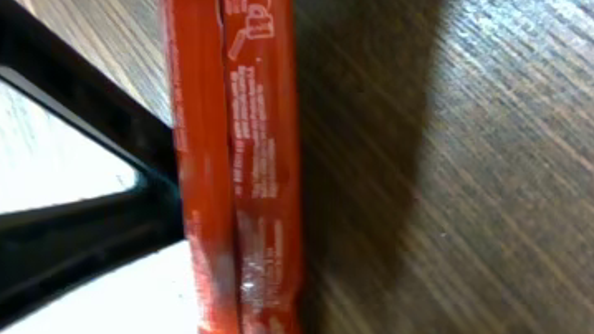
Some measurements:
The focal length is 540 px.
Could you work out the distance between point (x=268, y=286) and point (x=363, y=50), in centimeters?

Roughly 5.1 centimeters

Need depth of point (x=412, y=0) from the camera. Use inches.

Roughly 4.1 inches

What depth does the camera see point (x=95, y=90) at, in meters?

Roughly 0.092 meters

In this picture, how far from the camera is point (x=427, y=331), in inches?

Roughly 3.9 inches

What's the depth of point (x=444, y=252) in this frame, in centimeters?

Roughly 9.9 centimeters

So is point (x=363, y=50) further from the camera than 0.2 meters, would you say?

No

